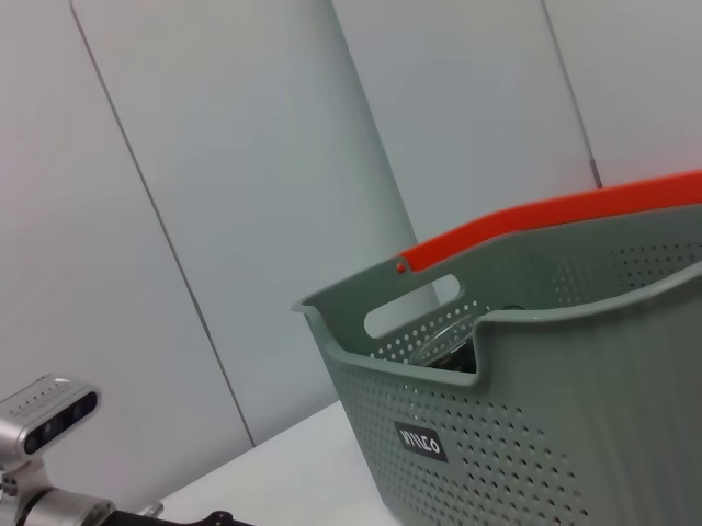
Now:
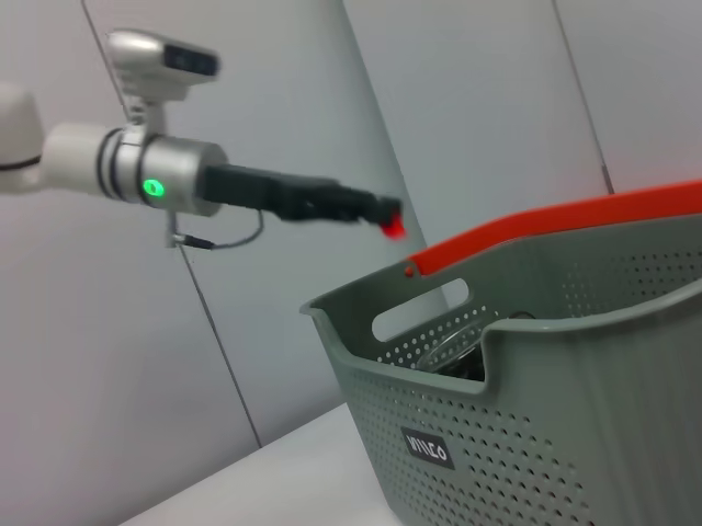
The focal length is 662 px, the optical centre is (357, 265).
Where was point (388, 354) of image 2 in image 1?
[381, 350]
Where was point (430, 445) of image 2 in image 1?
[423, 438]
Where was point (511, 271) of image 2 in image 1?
[502, 266]
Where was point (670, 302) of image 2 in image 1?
[659, 291]
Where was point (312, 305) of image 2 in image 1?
[304, 302]
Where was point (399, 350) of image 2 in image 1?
[392, 346]
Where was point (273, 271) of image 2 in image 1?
[265, 269]
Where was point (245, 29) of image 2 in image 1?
[233, 27]
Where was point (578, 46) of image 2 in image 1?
[565, 41]
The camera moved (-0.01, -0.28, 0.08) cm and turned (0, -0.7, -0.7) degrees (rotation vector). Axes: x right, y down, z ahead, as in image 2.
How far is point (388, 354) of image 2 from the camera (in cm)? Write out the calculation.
In image 1: (381, 350)
Lens distortion: small
Without the rotation = (381, 350) rotated by (0, 0.7, 0.7) degrees = (388, 350)
Shift in y = 350 - 354 = -4 px, too small to triangulate
Estimated depth ≈ 61.2 cm
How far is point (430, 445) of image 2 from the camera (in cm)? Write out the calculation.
In image 1: (423, 438)
Lens distortion: small
Without the rotation = (423, 438) rotated by (0, 0.7, 0.7) degrees = (429, 439)
Shift in y = 439 - 445 = -6 px, too small to triangulate
Estimated depth ≈ 41.8 cm
